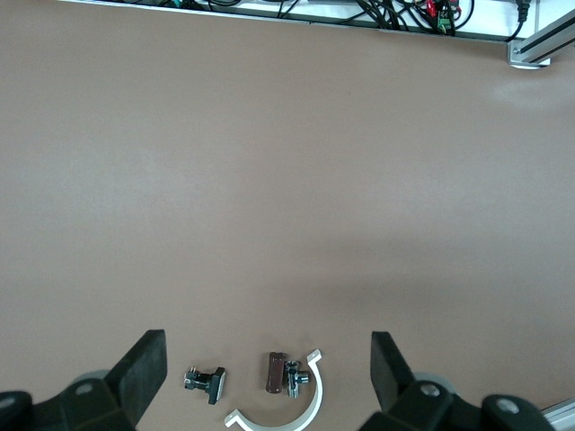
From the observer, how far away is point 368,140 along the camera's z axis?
62.0cm

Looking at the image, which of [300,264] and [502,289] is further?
[502,289]

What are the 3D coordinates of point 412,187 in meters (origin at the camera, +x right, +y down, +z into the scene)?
(0.222, -0.058, 0.631)

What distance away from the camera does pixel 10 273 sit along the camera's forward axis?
55.8 centimetres

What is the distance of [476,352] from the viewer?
2.137ft

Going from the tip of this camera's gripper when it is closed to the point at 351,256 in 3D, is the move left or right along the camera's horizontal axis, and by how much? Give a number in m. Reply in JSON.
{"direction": "right", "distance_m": 0.120}

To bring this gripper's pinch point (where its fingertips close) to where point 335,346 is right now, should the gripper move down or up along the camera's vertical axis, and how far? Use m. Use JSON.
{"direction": "down", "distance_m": 0.164}

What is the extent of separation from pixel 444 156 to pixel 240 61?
0.40 metres

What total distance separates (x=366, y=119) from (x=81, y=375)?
2.141 ft

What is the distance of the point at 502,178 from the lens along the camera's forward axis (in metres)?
0.65

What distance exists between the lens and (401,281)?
0.63 meters

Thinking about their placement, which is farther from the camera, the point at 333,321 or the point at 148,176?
the point at 333,321

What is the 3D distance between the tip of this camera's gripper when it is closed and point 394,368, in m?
0.07

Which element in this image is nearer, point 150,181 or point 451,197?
point 150,181

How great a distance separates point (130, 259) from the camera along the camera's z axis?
22.78 inches

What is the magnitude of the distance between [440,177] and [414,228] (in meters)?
0.11

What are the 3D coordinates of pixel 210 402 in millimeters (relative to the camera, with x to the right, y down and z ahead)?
(-131, 302, 569)

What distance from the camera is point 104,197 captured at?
1.877 ft

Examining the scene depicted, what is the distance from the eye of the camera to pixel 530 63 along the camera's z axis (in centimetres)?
64.9

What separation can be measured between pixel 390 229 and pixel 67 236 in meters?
0.55

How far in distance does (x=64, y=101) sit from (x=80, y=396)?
0.60 metres

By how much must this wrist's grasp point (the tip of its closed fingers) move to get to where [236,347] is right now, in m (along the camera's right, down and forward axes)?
(-0.082, 0.160, 0.437)

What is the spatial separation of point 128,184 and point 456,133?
589 millimetres

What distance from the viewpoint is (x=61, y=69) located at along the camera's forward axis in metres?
0.56

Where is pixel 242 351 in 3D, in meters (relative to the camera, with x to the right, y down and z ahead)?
(-0.084, 0.229, 0.602)
